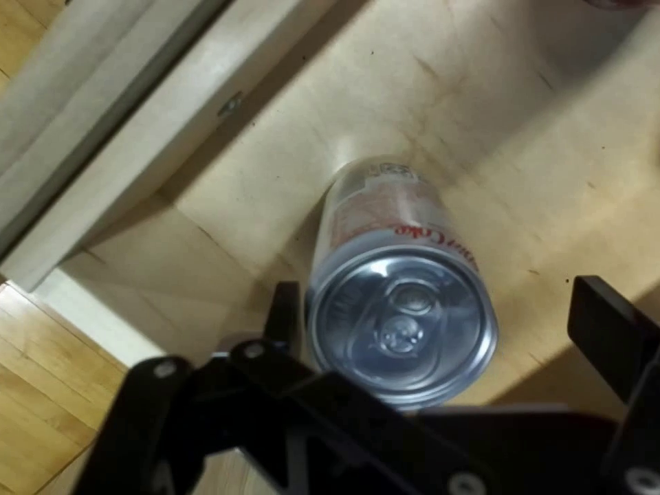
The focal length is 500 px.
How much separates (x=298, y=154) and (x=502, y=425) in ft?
0.523

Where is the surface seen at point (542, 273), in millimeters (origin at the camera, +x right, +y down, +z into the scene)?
(103, 13, 243)

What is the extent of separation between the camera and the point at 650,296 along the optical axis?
24.5 cm

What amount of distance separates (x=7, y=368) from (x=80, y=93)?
1.339 m

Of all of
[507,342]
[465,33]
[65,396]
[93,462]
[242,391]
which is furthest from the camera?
[65,396]

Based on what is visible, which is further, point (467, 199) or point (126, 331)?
point (467, 199)

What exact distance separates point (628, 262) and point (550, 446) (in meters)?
0.187

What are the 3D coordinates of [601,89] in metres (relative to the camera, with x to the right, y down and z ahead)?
(0.116, -0.068, 0.213)

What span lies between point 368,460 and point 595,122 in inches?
7.81

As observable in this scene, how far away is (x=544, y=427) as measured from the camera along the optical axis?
93 mm

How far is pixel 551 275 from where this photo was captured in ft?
0.799

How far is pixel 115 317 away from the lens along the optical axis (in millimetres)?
164

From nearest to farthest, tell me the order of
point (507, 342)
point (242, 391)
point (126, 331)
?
1. point (242, 391)
2. point (126, 331)
3. point (507, 342)

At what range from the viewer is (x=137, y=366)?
11.0cm

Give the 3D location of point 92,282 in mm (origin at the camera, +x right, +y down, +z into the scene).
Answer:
(-75, 11, 161)

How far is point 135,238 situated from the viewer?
0.197m

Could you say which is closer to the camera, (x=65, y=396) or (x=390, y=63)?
(x=390, y=63)

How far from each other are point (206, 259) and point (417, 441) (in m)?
0.168

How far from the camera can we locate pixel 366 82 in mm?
214

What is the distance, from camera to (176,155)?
0.570ft

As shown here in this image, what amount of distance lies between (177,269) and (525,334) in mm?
173

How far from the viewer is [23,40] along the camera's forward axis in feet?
3.037
